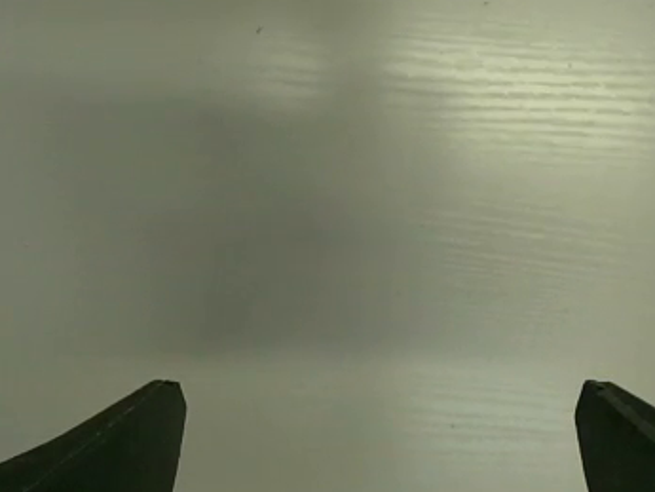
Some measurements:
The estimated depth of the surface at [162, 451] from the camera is 14 centimetres.
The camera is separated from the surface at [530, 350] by 29 centimetres.
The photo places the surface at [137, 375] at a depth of 29 centimetres.
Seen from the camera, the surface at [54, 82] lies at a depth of 27 centimetres.
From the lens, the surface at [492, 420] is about 30 centimetres away.
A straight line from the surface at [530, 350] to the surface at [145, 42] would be 18 centimetres long.
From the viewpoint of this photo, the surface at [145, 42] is 26 centimetres away.
